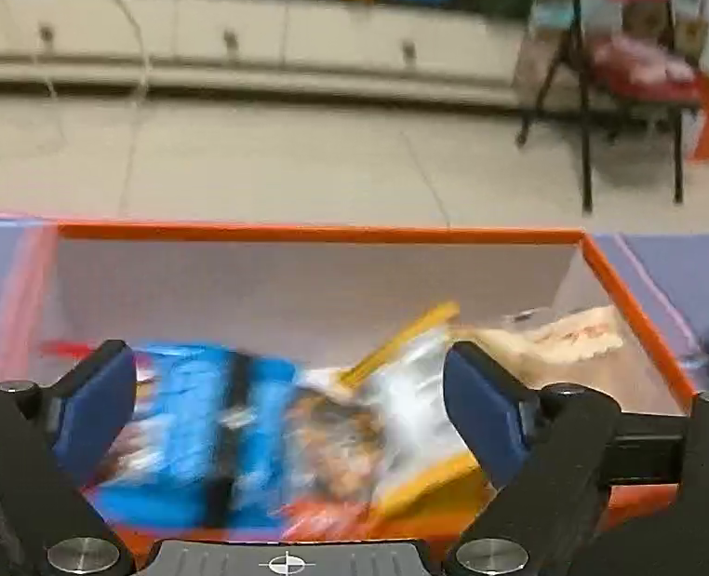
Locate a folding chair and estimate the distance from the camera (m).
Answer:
(617, 79), 1.310 m

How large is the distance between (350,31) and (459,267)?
1213 millimetres

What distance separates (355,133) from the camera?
4.945ft

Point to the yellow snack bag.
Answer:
[422, 434]

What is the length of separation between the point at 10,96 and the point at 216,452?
4.694 feet

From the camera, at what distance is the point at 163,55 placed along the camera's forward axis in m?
1.399

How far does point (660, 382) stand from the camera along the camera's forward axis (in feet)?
0.994

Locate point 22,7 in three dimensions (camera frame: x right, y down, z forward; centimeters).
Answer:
(-70.2, -58.1, 126.4)

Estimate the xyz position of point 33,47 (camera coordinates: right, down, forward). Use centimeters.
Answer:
(-69.6, -50.8, 132.4)

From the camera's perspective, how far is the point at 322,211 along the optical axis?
1270 millimetres

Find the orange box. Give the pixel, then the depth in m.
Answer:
(633, 317), 0.329 m

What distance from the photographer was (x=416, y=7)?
1446 millimetres

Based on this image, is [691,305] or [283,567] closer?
[283,567]

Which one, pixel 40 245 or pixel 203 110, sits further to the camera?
pixel 203 110

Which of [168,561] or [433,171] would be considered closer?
[168,561]

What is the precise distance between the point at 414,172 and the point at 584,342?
3.787 feet

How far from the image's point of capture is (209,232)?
0.325m

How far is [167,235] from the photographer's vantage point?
0.322 m

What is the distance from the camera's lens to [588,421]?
96mm

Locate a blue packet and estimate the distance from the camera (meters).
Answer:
(189, 428), 0.256 meters
